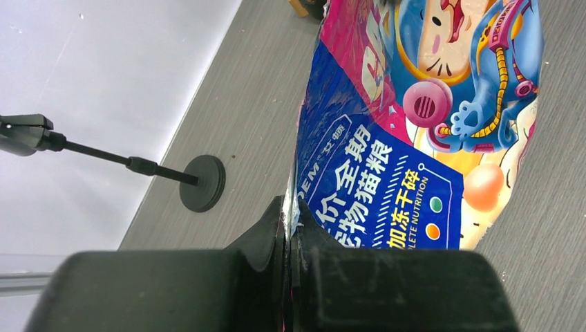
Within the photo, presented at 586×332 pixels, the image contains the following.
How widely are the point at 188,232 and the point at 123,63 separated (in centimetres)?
34.3

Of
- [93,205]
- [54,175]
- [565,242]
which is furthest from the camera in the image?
[93,205]

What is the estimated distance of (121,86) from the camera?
57.1 cm

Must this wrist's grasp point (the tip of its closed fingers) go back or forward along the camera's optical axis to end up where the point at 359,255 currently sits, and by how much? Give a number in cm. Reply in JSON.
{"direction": "back", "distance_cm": 11.6}

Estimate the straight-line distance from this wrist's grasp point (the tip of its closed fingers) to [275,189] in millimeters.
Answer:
335

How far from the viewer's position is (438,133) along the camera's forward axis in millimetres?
213

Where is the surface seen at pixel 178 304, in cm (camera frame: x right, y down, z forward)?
(-1.2, 1.4, 3.1)

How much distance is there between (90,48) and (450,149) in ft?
1.93

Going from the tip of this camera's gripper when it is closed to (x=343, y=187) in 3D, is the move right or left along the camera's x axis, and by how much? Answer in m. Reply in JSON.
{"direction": "right", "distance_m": 0.034}

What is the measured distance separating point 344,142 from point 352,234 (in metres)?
0.06

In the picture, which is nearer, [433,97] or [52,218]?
[433,97]

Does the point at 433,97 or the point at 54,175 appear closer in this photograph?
the point at 433,97

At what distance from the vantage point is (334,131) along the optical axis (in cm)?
17.3

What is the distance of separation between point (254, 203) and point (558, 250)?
385 millimetres

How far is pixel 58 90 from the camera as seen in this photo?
0.50 meters

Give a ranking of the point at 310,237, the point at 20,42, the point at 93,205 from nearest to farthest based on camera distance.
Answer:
1. the point at 310,237
2. the point at 20,42
3. the point at 93,205

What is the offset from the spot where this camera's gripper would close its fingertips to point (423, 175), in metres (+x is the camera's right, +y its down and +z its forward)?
(0.095, -0.012, 0.061)

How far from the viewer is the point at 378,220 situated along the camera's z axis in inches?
7.55

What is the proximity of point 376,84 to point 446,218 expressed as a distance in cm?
10.9

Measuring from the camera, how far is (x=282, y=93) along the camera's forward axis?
0.53m

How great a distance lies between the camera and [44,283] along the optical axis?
32mm

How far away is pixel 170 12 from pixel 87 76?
0.20m

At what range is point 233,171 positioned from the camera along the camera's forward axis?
53.9 cm

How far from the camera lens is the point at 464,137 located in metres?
0.22

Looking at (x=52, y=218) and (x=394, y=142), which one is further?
(x=52, y=218)

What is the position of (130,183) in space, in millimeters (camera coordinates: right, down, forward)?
(-356, 37, 650)

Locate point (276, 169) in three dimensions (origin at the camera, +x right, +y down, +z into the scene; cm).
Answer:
(-2.7, 0.5, 49.2)
